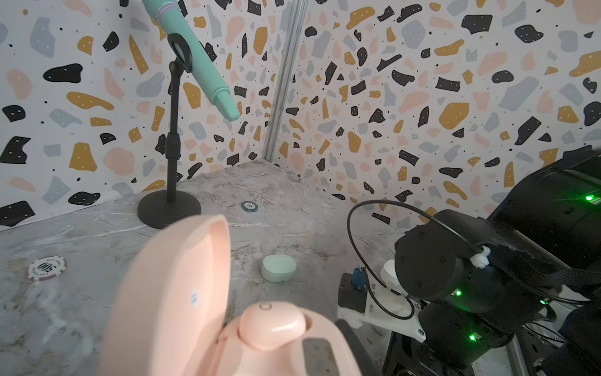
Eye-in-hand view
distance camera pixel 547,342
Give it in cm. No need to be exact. 45 cm
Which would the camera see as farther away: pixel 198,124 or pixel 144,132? Pixel 198,124
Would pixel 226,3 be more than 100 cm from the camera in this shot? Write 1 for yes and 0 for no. 0
